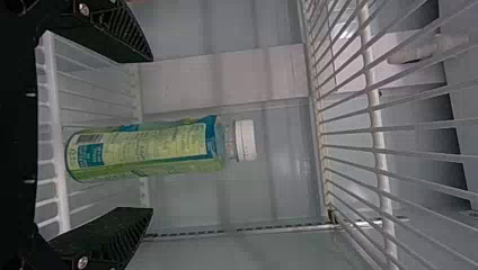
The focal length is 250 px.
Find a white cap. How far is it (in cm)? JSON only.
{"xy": [245, 125], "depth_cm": 22.8}
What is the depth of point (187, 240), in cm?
34.5
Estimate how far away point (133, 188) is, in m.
0.39
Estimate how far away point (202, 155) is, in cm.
21.7
